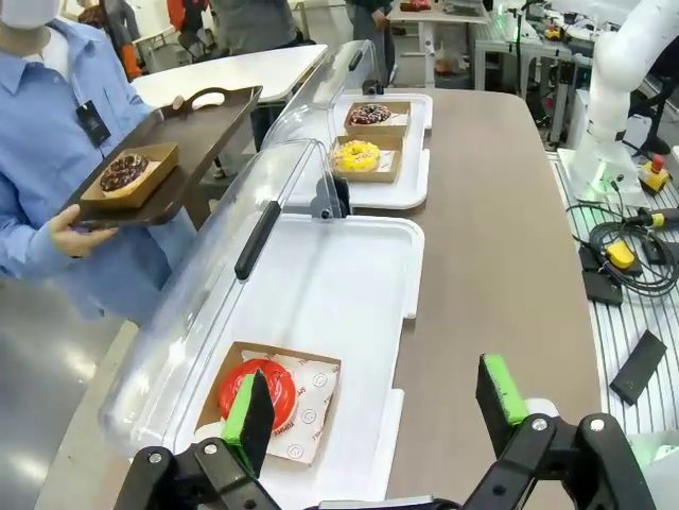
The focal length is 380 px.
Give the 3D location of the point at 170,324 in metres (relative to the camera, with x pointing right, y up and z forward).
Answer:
(-0.157, -0.060, 0.334)

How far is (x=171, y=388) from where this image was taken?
0.962ft

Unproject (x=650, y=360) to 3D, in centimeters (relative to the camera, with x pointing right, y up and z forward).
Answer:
(55.2, -17.7, 50.3)

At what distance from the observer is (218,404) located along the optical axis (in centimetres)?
42.6

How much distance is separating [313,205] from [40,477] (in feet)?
5.612

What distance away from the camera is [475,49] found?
183.8cm

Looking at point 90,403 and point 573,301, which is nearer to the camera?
point 573,301

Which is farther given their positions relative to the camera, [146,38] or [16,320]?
[146,38]

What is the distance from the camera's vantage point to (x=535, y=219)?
0.592 meters

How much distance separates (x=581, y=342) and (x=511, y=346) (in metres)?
0.102

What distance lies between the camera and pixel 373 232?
595mm

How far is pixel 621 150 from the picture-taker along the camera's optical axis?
0.737 meters

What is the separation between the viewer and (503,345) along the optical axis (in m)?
0.450

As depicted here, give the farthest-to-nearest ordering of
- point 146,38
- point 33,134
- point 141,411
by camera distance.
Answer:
point 146,38, point 33,134, point 141,411

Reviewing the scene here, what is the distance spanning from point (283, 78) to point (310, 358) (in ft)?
3.658

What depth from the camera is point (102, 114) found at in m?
0.544

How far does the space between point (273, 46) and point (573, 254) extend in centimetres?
174.8

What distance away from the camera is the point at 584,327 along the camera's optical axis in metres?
0.443

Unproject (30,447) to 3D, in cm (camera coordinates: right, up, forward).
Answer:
(-143.1, -86.8, 120.8)

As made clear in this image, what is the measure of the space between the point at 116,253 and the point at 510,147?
0.809 meters

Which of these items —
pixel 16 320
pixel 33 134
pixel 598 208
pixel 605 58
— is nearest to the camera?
pixel 33 134

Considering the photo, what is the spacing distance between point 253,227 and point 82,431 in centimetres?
156.1

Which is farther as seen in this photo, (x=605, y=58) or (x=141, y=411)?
(x=605, y=58)
